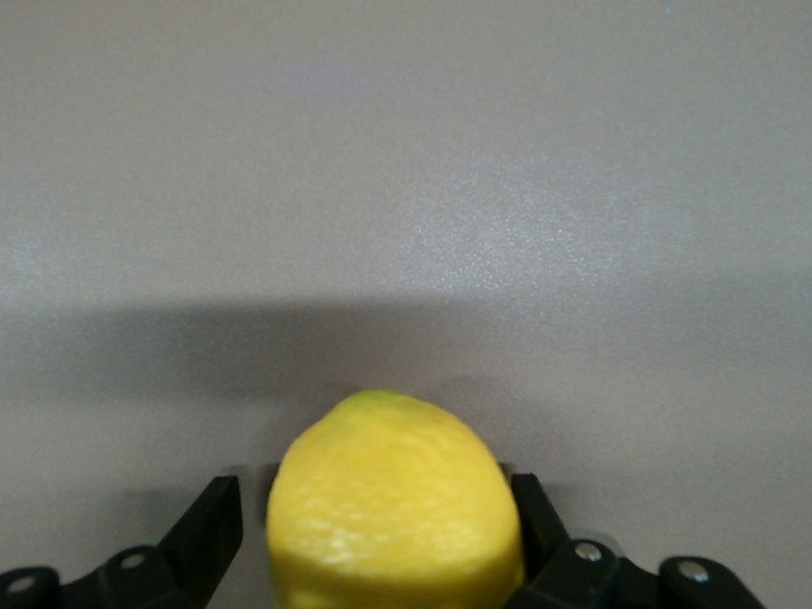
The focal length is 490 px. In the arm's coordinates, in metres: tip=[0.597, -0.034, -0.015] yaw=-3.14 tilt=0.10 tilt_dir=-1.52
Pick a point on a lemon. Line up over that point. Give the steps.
Lemon: pixel (395, 501)
Where the gripper would land: (376, 485)
Offset right in the image: about 0.007 m
Offset up in the image: about 0.017 m (measured in the arm's xy plane; from this camera angle, the point appears below the landing spot)
Image right, in the arm's axes = (cos(yaw), sin(yaw)) = (cos(-3.14), sin(-3.14)) = (-1.000, -0.002)
Image up, in the arm's axes = (-sin(yaw), cos(yaw)) = (0.002, -1.000)
Move = offset right * image right + offset up * image up = 0.007 * (-1.000, -0.002) + 0.017 * (0.002, -1.000) = (-0.007, -0.017) m
Goal = tip + move = (0.597, -0.034) + (-0.007, -0.017) = (0.590, -0.051) m
Distance to move = sqrt((-0.007)^2 + (-0.017)^2) = 0.018 m
Lined up to begin with (within 0.02 m)? 0.018 < 0.02, so yes
